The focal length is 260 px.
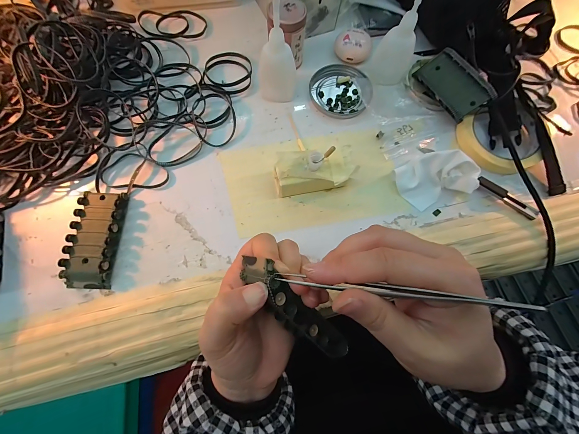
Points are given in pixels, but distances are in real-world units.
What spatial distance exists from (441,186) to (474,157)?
0.204 ft

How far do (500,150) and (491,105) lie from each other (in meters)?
0.054

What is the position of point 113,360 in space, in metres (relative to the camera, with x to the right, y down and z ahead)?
(-0.158, 0.130, 0.231)

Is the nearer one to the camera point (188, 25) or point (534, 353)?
point (534, 353)

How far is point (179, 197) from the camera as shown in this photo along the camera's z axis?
0.285m

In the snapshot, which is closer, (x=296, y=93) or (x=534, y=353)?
(x=534, y=353)

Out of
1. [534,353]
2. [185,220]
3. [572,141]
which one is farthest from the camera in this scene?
[572,141]

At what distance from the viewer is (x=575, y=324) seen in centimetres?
53.2

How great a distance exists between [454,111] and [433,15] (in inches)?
5.97

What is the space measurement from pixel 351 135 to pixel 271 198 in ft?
0.400

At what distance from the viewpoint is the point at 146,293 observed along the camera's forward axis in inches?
9.89

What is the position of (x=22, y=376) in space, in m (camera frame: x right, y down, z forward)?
(-0.234, 0.140, 0.224)

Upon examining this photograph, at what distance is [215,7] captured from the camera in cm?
37.3

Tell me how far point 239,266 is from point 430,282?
0.424 ft

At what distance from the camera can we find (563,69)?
0.354m

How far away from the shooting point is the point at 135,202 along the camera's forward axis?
281 mm

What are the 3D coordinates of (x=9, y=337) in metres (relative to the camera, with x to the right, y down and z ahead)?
(-0.257, 0.111, 0.236)

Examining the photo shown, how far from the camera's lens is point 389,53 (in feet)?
1.001

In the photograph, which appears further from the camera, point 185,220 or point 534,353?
point 185,220

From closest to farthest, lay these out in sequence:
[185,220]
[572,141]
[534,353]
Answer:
[534,353]
[185,220]
[572,141]

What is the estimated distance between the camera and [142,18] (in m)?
0.364

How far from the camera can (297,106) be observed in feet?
1.067

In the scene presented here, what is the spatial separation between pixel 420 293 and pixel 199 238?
0.217 metres
